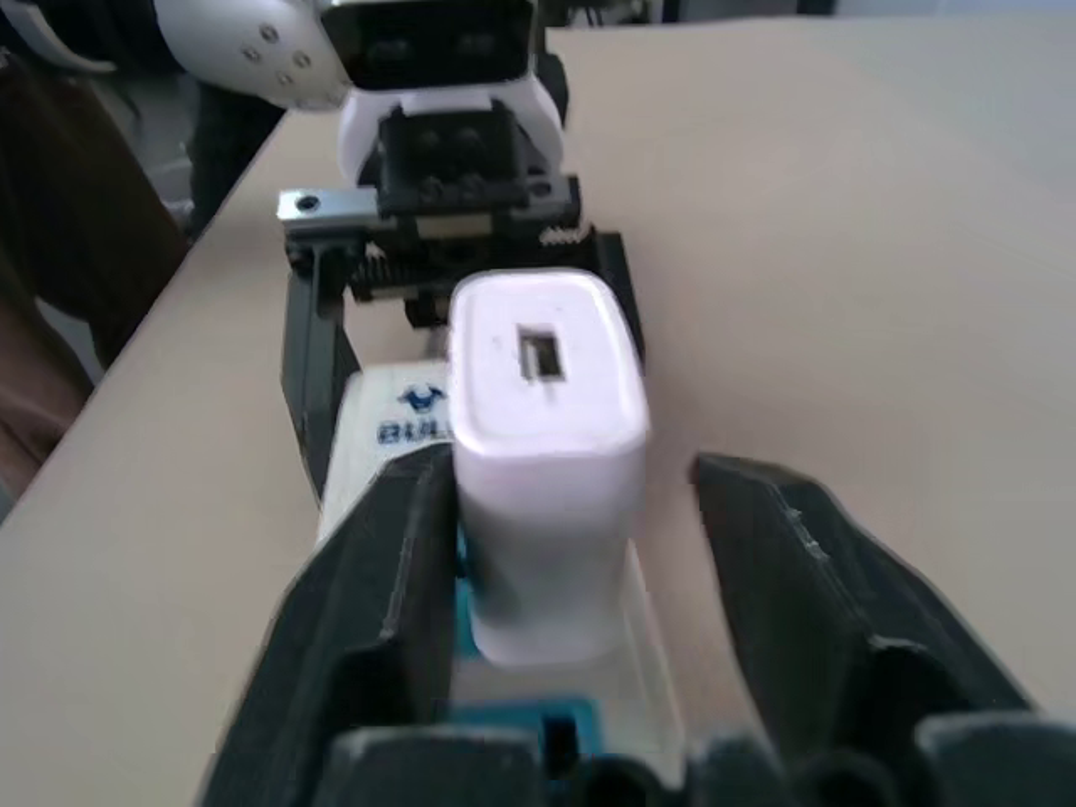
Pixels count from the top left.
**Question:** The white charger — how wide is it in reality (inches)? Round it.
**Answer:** 1 inch

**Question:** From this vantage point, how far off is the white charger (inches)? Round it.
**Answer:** 3 inches

